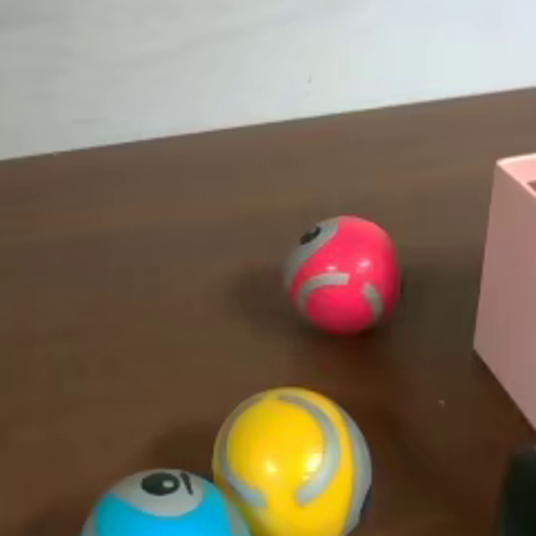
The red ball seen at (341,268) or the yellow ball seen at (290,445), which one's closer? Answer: The yellow ball.
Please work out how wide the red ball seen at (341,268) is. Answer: 5.5 cm.
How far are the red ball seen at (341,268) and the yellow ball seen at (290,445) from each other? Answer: 12.1 cm.
